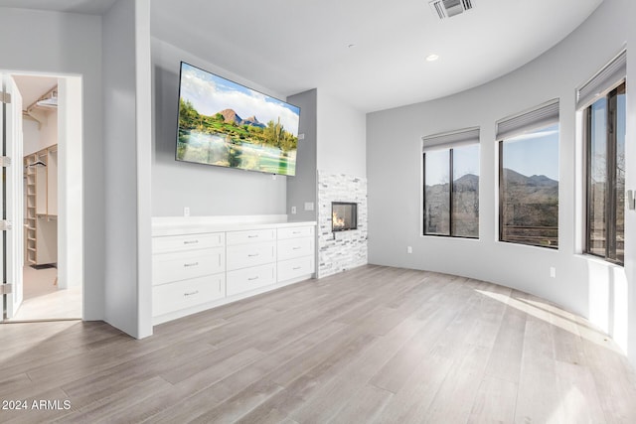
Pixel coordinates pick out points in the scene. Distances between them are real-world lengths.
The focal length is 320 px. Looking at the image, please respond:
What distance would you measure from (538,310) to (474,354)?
1581 millimetres

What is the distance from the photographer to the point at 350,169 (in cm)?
563

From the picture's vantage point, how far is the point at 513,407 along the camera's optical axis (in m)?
1.71

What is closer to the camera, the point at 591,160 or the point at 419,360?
the point at 419,360

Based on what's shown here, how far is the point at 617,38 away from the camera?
2.60 meters

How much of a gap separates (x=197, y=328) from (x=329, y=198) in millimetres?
2875

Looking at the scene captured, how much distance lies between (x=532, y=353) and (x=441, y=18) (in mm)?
3021

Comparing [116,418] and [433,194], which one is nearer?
[116,418]

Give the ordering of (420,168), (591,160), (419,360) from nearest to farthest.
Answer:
1. (419,360)
2. (591,160)
3. (420,168)

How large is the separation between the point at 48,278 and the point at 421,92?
6274mm

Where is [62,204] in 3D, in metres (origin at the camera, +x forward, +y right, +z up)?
(4.28, -3.44, 0.11)

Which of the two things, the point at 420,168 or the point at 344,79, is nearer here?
the point at 344,79

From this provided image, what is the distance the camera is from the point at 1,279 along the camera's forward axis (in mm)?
3027

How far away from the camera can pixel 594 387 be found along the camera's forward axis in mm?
1929

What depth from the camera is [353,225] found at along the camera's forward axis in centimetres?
571

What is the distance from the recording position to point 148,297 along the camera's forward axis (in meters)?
2.67

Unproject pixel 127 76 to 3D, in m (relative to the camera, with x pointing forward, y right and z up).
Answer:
(2.70, -1.61, 1.15)

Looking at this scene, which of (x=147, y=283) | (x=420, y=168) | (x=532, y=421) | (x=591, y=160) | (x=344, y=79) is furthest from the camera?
(x=420, y=168)

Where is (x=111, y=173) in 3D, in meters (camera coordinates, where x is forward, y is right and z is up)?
(2.91, -1.88, 0.35)

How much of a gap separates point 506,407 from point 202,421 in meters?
1.60

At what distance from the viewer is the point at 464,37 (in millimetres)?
3379

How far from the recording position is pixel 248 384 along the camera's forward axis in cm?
193

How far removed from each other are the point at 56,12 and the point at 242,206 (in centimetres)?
270
